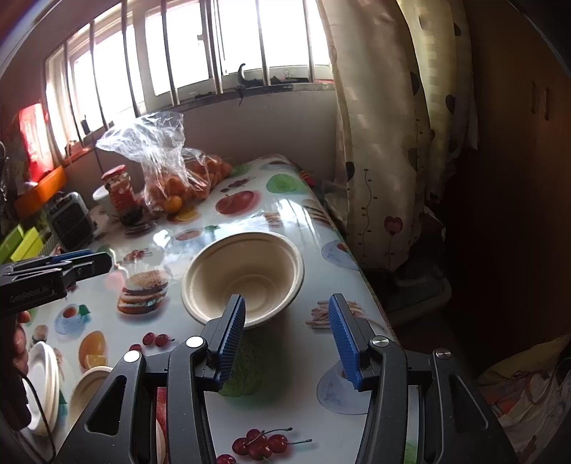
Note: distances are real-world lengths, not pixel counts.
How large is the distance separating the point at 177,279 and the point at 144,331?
3.59 inches

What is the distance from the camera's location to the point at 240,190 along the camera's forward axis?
1.539ft

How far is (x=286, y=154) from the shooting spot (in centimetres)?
64.3

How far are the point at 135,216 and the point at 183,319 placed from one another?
33.3 cm

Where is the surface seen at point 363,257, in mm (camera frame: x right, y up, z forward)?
(182, -35, 486)

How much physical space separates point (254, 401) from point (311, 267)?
0.558 feet

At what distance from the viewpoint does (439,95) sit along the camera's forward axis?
0.437 metres

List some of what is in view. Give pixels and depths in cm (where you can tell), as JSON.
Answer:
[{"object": "white plates", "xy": [45, 389]}, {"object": "bowl", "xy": [246, 271], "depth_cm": 26.9}, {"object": "table", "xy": [221, 423], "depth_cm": 14.2}]

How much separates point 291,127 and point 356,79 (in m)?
0.297

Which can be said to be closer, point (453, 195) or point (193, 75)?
point (193, 75)

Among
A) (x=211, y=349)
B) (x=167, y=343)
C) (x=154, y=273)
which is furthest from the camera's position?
(x=154, y=273)

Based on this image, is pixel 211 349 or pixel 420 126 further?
pixel 420 126

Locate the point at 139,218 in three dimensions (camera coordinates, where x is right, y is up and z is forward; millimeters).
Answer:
(-345, 56, 437)

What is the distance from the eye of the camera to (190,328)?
22.5cm

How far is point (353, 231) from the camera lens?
18.78 inches

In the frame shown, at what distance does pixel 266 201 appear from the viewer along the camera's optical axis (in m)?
0.407

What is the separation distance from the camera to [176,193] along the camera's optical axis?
41.8 cm

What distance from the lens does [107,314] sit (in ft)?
0.778
